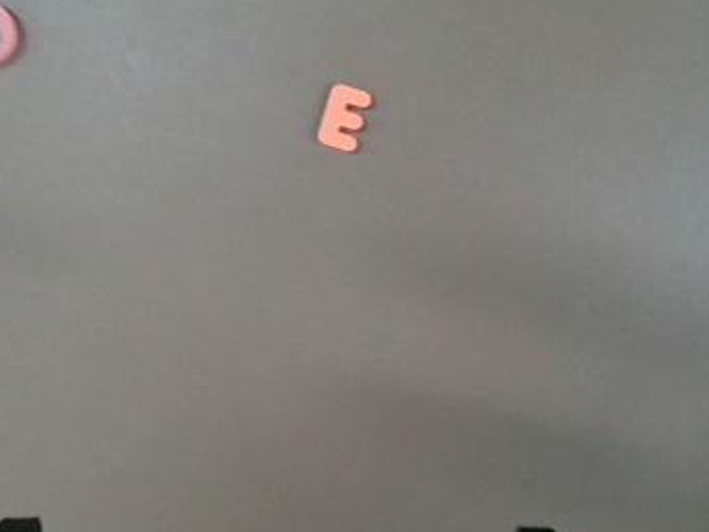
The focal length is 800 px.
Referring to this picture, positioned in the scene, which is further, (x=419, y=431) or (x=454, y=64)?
(x=419, y=431)

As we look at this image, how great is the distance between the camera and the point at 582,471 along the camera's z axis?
44.6cm

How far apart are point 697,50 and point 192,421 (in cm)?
33.1

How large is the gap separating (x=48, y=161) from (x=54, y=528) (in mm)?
205

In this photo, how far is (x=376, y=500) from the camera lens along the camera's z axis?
0.446 m

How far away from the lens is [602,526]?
0.451 metres

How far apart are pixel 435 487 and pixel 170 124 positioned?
24.4 centimetres

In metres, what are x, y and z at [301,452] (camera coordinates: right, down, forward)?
(-0.029, 0.103, 0.441)

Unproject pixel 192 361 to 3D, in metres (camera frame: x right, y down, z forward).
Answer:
(-0.088, 0.052, 0.432)

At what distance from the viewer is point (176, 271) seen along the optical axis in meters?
0.424

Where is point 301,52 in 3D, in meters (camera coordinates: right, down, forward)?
(-0.027, -0.110, 0.409)

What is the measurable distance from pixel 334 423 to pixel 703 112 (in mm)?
255

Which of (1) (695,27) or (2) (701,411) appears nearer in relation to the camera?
(1) (695,27)

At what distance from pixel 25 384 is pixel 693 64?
1.291 ft

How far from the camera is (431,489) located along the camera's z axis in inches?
17.55

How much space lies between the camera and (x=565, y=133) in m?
0.419

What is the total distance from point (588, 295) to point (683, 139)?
95 mm

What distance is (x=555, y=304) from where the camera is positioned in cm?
43.2

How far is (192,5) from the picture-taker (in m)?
0.404

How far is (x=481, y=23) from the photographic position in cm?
41.0
